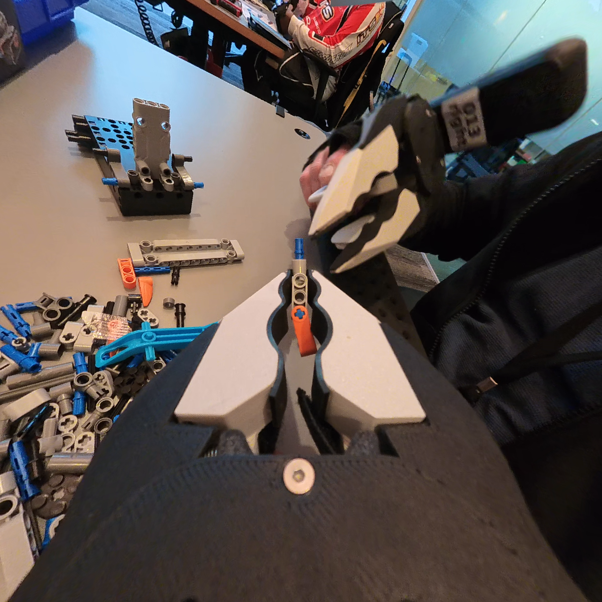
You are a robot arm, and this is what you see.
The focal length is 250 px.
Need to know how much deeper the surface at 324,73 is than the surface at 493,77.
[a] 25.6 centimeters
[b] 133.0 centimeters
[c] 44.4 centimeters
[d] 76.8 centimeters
b
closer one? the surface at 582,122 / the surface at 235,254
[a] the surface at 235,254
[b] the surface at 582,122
a
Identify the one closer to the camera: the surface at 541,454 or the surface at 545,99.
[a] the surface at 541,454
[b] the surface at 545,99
b
